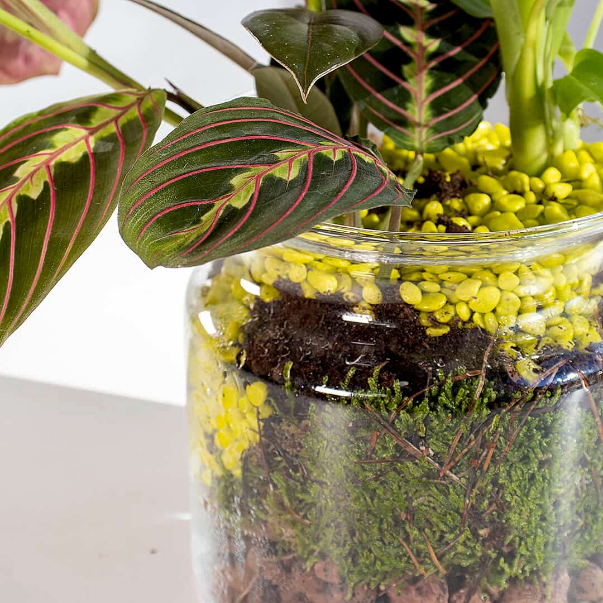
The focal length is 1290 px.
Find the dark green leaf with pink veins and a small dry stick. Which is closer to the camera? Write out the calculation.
Dark green leaf with pink veins: at (244, 182), depth ≈ 39.9 cm
Small dry stick: at (474, 401), depth ≈ 46.7 cm
Compare the depths: 39.9 < 46.7
Answer: dark green leaf with pink veins
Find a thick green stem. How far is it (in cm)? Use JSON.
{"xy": [407, 185], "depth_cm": 50.4}
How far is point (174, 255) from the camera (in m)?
0.388
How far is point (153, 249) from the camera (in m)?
0.390
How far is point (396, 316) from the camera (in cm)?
47.3
